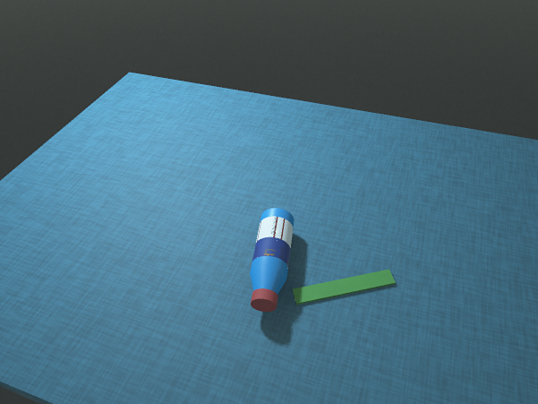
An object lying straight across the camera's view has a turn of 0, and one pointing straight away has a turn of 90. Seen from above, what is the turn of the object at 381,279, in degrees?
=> 11
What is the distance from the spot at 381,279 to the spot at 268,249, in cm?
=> 14.7
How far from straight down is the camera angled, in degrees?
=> 44
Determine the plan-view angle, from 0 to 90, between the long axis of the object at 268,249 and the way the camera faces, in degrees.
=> 11
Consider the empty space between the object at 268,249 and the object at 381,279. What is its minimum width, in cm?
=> 1.3
